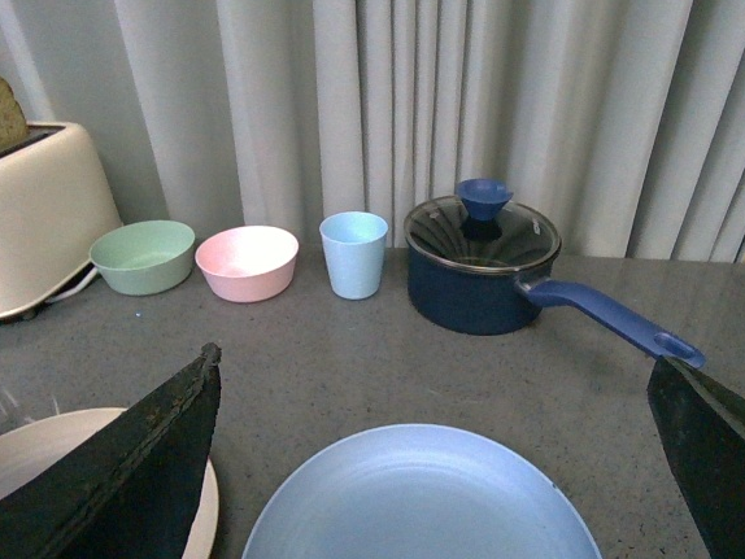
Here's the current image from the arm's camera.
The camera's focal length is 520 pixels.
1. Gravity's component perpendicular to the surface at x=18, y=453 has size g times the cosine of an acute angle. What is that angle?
27 deg
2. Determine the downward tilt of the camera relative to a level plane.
34 deg
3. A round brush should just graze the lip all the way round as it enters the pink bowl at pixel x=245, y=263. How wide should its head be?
11 cm
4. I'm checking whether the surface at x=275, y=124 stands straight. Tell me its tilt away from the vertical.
0 deg
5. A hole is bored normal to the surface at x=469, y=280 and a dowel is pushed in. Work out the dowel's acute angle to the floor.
5 deg
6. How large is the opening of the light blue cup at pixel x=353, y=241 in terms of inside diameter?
7 cm
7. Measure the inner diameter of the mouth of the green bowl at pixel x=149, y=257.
10 cm
